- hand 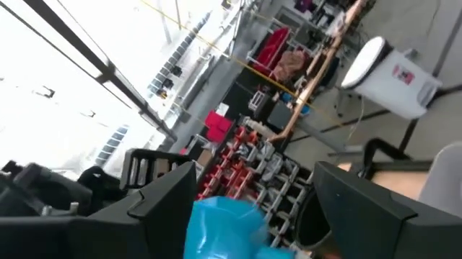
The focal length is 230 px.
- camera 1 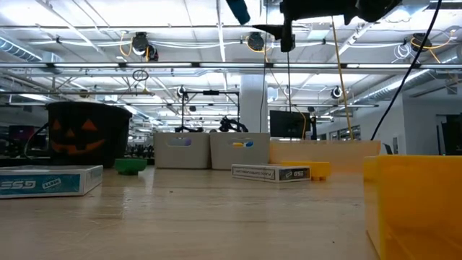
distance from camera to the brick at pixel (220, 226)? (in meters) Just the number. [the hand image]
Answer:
0.13
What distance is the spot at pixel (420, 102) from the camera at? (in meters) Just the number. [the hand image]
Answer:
1.79
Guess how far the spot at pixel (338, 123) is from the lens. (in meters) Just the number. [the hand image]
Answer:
3.11
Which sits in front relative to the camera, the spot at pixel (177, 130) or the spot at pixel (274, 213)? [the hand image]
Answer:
spot at pixel (274, 213)
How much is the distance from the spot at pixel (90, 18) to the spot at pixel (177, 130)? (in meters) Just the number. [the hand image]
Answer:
2.22
